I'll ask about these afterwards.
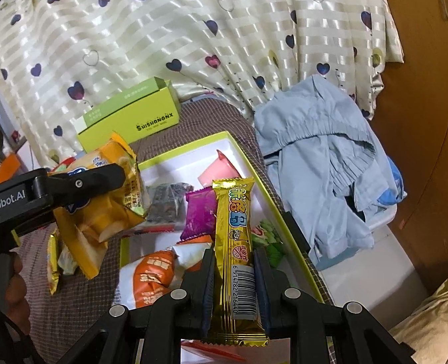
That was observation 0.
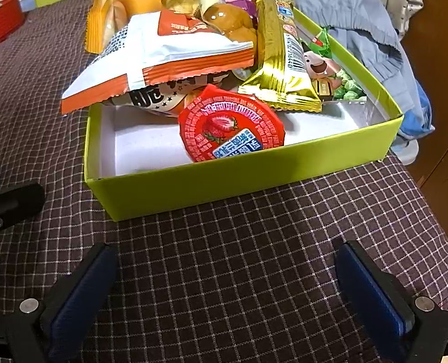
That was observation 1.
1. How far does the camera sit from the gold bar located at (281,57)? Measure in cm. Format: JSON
{"result_cm": 11.7}
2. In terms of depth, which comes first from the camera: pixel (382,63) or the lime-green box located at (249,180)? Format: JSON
{"result": "lime-green box located at (249,180)"}
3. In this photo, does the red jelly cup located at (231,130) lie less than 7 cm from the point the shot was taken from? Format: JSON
{"result": false}
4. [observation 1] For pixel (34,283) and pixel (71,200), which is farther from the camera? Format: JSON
{"result": "pixel (71,200)"}
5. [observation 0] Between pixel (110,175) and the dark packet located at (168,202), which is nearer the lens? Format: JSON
{"result": "pixel (110,175)"}
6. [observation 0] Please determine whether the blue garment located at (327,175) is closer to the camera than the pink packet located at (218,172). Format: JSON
{"result": false}
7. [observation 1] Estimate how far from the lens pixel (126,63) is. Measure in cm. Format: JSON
{"result_cm": 10.5}
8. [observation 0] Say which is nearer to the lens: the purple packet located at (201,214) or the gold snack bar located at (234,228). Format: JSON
{"result": "gold snack bar"}
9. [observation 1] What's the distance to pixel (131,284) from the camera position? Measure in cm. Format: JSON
{"result_cm": 10.9}
